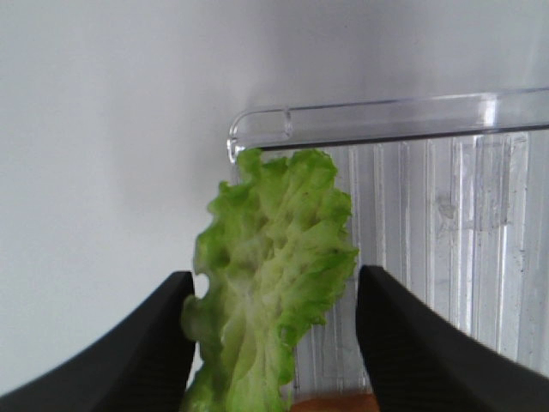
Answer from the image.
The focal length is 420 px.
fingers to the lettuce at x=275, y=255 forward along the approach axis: 3.4 cm
